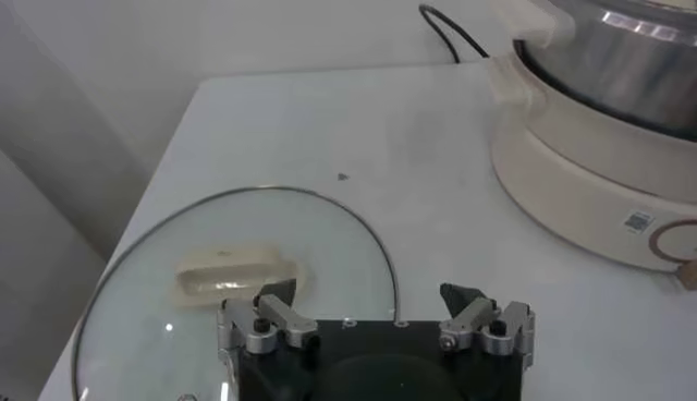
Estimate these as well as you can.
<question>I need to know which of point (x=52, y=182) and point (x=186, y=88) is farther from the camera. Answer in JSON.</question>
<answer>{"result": "point (x=52, y=182)"}</answer>
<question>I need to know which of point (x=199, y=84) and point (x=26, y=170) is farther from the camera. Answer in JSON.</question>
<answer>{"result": "point (x=26, y=170)"}</answer>
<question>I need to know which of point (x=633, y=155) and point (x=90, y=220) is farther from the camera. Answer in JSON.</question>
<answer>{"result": "point (x=90, y=220)"}</answer>
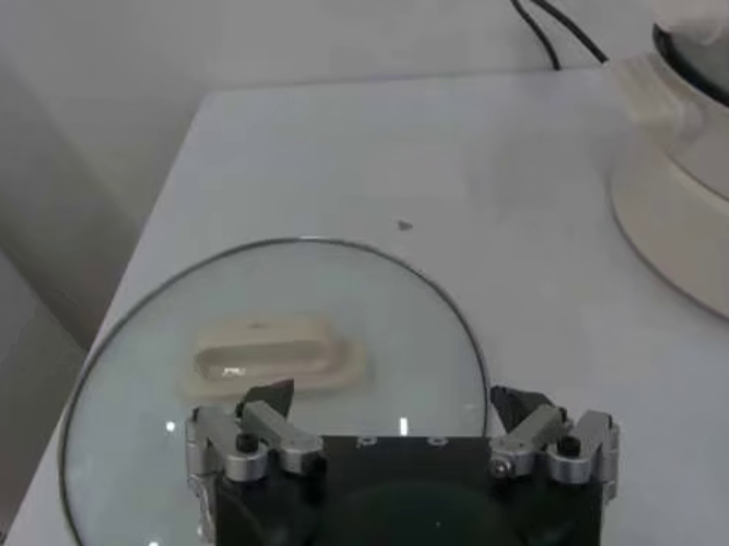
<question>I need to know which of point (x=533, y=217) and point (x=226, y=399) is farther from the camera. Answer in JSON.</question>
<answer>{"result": "point (x=533, y=217)"}</answer>
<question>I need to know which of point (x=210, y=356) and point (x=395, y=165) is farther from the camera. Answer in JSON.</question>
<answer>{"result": "point (x=395, y=165)"}</answer>
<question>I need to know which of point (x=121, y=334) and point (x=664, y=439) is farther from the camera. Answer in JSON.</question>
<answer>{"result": "point (x=121, y=334)"}</answer>
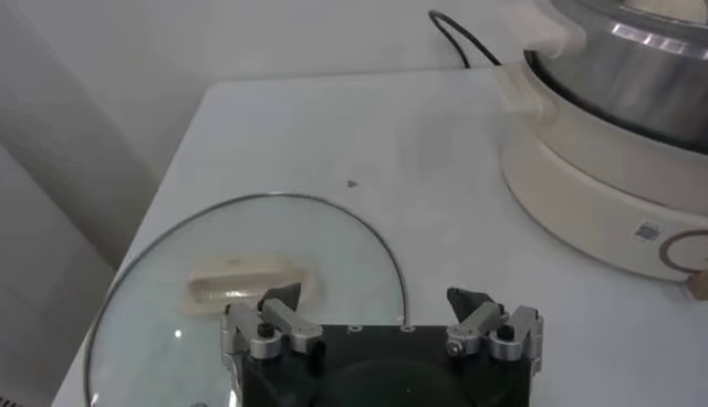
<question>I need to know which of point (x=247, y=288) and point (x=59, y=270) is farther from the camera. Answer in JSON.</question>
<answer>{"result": "point (x=59, y=270)"}</answer>
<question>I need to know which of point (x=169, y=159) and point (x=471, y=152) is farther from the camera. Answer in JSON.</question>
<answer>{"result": "point (x=169, y=159)"}</answer>
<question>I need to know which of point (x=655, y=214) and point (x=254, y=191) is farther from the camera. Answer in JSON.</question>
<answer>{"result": "point (x=254, y=191)"}</answer>
